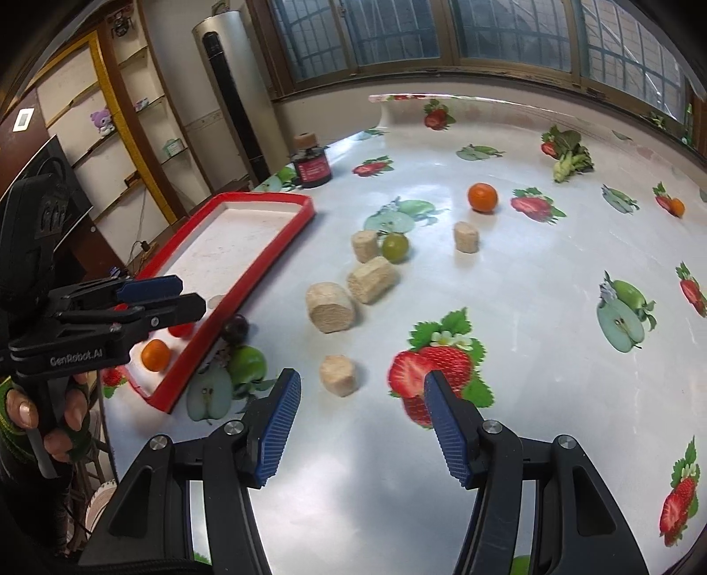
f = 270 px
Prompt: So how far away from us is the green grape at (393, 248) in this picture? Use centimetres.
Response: 24.6 centimetres from the camera.

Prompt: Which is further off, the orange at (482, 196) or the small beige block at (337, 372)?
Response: My answer is the orange.

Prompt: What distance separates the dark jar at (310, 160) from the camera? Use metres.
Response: It's roughly 0.381 metres from the lens.

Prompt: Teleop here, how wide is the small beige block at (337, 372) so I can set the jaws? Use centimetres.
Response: Probably around 2.3 centimetres.

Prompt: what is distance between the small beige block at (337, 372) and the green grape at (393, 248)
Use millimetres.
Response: It's about 128 millimetres.

